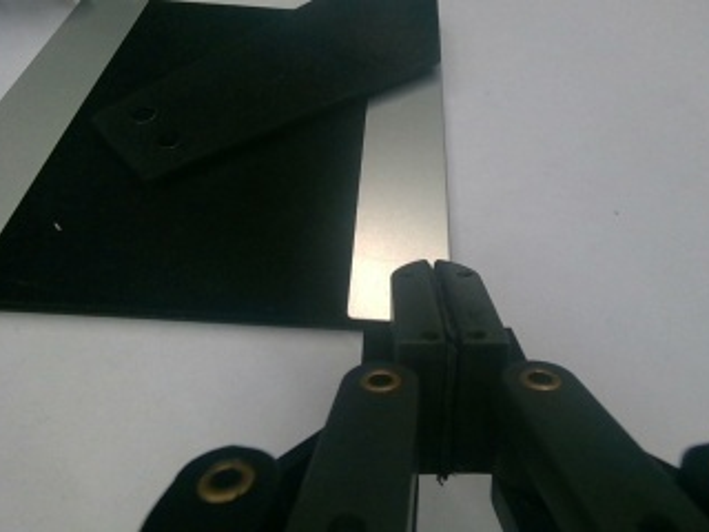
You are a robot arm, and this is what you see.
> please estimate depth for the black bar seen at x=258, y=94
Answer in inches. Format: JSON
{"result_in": 6.8}
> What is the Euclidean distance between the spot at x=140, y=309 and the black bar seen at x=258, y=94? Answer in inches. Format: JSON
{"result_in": 3.3}
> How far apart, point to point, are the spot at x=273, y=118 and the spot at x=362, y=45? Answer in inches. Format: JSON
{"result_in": 1.9}
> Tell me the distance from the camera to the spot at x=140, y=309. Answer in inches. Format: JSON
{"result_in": 5.3}
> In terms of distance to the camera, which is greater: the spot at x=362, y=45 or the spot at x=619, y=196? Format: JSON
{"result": "spot at x=362, y=45"}
